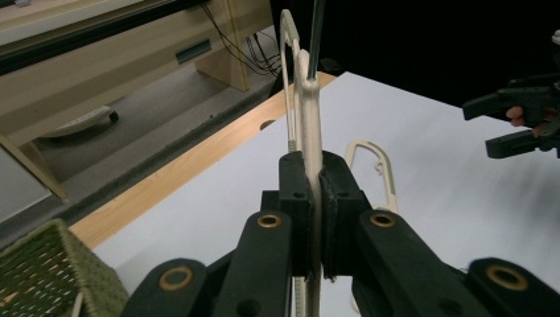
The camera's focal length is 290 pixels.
Identify the one closer to the camera: point (105, 147) or point (156, 196).
point (156, 196)
Estimate depth: point (52, 17). [cm] Number only.
100.6
I'm trying to tell which is farther from the camera, point (23, 284) or point (120, 54).
point (120, 54)
Estimate the real-world distance between point (52, 17) and point (120, 54). [cm] Number only.
26.5
